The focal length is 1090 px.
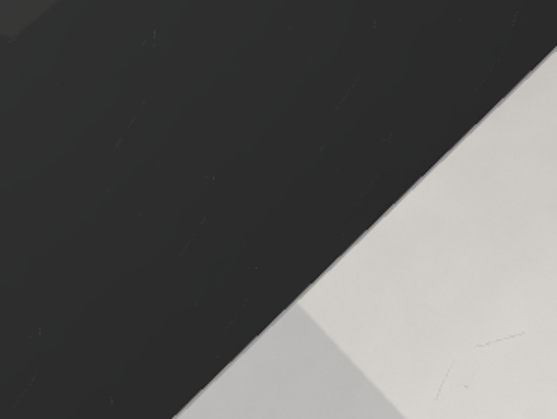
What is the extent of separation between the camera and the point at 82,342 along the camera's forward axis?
912 millimetres

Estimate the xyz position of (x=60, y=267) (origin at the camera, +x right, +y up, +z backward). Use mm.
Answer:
(-164, -44, -819)

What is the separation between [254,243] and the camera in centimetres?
102.8

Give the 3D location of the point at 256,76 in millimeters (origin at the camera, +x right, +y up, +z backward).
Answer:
(-17, 103, -847)

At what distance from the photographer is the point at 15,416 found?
91.0cm

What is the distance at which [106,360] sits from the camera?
963 mm

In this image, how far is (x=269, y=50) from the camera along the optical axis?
32.97 inches

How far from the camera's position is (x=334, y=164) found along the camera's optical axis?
41.07 inches

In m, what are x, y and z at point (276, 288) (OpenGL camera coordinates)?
(-0.002, -0.081, -1.130)

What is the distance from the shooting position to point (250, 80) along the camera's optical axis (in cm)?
84.5

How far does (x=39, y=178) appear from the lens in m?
0.73

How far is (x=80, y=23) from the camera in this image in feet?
2.19
